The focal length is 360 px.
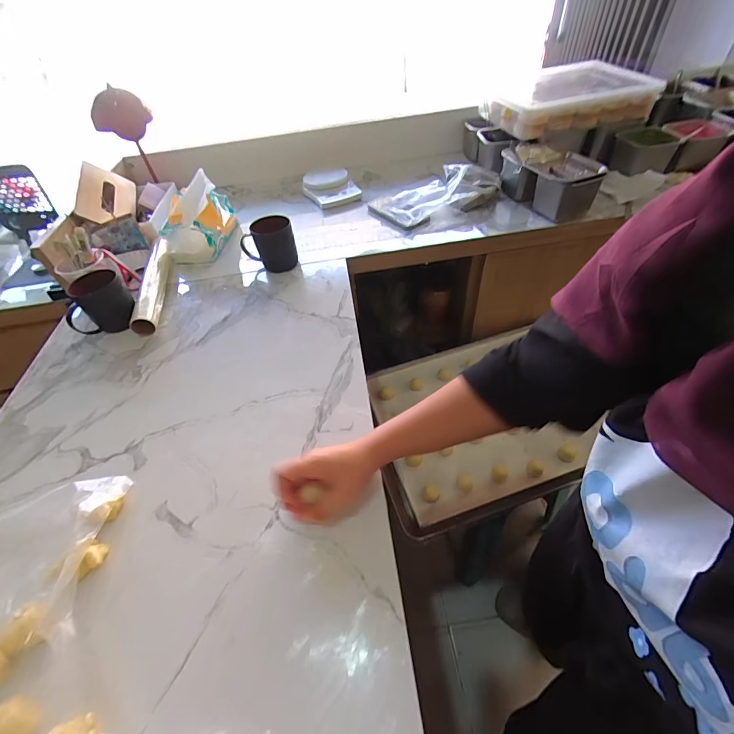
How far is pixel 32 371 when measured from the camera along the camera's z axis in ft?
2.079

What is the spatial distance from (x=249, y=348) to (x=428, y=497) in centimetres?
45.6

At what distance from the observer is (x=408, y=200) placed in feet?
2.807

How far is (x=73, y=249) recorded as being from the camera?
706 millimetres

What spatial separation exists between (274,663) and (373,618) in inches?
3.94

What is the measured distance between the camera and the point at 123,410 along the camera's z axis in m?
0.558

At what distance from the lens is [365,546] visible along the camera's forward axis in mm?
400

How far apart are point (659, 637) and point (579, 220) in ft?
2.603

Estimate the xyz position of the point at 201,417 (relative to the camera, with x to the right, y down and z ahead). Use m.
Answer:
(-0.246, 0.076, 0.533)

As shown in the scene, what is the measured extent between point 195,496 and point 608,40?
1.829 m

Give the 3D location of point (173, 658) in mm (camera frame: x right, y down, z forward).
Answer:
(-189, 285, 349)

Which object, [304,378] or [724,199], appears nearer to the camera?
[724,199]

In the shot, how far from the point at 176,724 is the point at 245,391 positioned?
36.8 cm

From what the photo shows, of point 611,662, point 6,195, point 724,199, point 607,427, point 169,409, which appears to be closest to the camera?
point 724,199

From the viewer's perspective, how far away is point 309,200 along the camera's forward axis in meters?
0.966

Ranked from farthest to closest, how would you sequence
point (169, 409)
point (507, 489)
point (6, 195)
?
point (6, 195)
point (507, 489)
point (169, 409)

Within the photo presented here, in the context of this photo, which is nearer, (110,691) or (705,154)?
(110,691)

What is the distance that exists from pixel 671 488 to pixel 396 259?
67.9cm

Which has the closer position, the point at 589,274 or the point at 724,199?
the point at 724,199

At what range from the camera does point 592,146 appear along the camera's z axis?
80.6 centimetres

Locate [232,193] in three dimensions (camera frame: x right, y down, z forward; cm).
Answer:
(-40.5, -52.2, 107.4)

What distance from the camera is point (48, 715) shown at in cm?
32.1

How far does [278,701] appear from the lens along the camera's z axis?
0.315m
